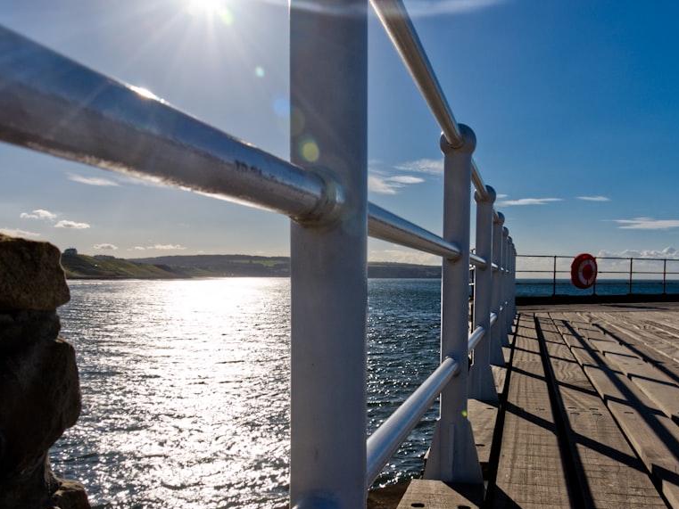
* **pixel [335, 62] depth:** 113.3 centimeters
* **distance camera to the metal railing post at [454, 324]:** 230.7 centimeters
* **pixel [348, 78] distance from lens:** 114.2 centimeters
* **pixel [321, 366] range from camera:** 114.0 centimeters
